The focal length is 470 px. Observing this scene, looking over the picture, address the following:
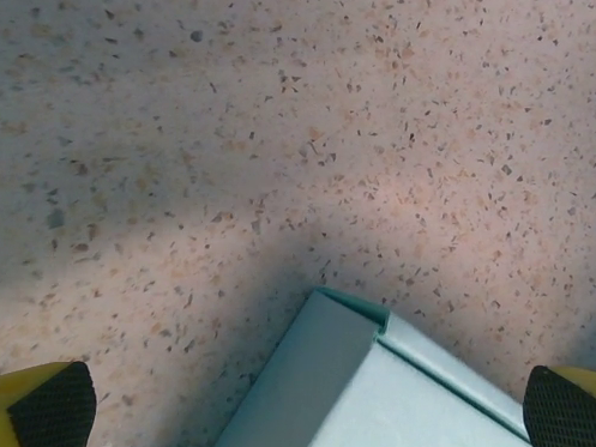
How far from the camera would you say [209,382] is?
0.461 ft

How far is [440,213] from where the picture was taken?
0.166 m

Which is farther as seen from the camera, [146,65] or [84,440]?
[146,65]

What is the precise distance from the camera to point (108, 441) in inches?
5.17

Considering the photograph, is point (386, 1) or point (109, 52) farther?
point (386, 1)

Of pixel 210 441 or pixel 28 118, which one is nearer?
pixel 28 118

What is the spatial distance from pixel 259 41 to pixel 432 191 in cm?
7.7

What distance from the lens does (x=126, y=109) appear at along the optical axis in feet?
0.412

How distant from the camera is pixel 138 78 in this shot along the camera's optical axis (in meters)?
0.126

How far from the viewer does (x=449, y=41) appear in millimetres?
162

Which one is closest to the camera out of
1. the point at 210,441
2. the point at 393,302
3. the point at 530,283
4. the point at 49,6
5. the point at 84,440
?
the point at 84,440

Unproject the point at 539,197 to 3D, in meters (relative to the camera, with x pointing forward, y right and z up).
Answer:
(0.183, 0.096, 0.011)

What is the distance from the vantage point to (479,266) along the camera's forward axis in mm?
175

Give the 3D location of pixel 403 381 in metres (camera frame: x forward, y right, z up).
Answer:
(0.118, 0.027, -0.040)

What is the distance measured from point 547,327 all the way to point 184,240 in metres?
0.152

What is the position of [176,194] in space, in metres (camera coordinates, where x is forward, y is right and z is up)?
(0.132, -0.034, 0.008)

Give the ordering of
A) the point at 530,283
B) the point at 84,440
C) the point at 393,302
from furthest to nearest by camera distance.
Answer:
1. the point at 530,283
2. the point at 393,302
3. the point at 84,440

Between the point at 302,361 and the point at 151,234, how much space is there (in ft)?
0.183

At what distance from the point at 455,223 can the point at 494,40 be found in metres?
0.069

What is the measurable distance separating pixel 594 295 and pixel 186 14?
0.197 m

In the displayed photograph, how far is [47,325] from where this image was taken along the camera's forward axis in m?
0.123

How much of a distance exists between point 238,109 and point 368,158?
0.151ft

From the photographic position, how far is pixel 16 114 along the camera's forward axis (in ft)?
0.382
